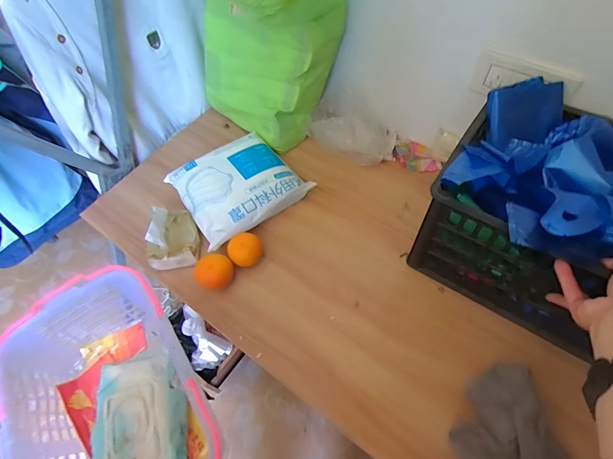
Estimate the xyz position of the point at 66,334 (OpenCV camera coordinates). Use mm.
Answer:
(-352, 154, 514)

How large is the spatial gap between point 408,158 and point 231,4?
19.55 inches

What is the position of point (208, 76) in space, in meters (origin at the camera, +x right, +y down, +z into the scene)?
(-0.240, -0.373, 0.862)

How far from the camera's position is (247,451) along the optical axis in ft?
3.837

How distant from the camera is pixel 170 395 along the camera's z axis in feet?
1.553

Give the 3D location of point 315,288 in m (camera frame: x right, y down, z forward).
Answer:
(0.017, 0.113, 0.682)

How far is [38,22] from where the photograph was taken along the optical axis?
0.630m

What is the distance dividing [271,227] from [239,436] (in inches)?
33.26

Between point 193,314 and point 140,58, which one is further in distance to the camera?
point 193,314

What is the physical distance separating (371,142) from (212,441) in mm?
634

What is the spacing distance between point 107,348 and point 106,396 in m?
0.091

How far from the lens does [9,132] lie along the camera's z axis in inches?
29.10

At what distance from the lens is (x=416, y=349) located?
62.9cm

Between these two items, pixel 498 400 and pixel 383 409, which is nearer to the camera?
pixel 498 400

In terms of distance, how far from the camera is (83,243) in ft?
5.360

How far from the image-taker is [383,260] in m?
0.699

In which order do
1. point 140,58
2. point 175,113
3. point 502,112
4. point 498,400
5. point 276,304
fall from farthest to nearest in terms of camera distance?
point 175,113, point 140,58, point 276,304, point 502,112, point 498,400

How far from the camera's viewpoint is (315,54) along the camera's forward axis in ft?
2.284

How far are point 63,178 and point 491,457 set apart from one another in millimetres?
1204

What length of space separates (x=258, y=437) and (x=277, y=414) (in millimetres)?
93

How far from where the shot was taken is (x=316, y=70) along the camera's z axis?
737 millimetres

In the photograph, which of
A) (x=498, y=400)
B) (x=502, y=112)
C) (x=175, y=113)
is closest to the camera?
(x=498, y=400)

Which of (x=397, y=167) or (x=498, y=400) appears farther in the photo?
(x=397, y=167)
